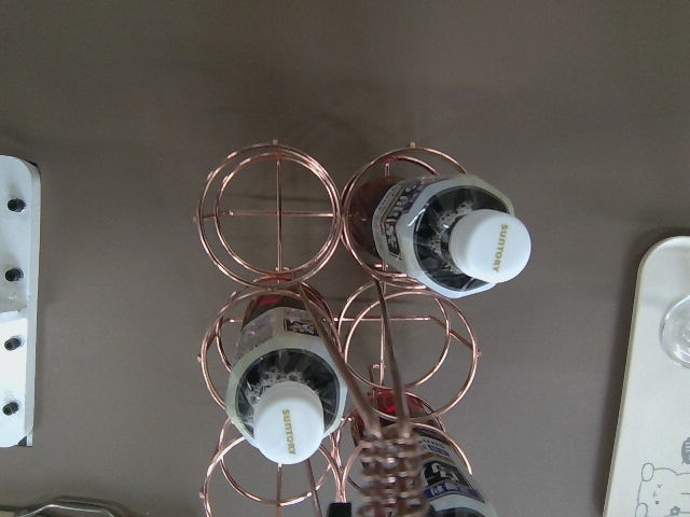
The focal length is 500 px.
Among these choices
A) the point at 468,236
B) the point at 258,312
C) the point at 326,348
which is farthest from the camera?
the point at 258,312

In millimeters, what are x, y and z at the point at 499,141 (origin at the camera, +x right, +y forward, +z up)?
(131, 426, 102)

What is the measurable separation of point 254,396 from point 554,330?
1.038 ft

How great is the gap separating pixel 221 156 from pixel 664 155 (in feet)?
1.244

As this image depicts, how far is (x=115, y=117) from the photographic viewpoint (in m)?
0.417

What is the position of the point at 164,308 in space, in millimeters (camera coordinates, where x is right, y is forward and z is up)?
(-158, 439, -41)

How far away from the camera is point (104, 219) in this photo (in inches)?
16.83

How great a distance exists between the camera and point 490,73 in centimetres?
41.8

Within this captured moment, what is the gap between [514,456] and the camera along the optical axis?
464mm

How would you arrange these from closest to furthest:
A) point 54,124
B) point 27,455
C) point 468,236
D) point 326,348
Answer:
point 468,236 → point 326,348 → point 54,124 → point 27,455

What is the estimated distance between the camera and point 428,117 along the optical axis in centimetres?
42.2

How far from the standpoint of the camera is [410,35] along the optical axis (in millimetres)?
413

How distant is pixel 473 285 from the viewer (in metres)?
0.246

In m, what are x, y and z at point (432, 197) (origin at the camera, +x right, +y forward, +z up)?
(0.043, 0.247, 0.031)

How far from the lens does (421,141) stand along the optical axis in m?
0.424

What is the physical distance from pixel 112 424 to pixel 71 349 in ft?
0.253

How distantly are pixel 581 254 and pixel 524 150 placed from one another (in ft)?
0.345

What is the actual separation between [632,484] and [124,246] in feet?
1.678

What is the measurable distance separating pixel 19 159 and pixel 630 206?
513 millimetres

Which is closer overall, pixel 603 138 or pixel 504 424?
pixel 603 138

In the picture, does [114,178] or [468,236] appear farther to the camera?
[114,178]

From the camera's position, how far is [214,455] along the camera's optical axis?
0.455 meters

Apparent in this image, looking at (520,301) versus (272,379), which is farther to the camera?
(520,301)
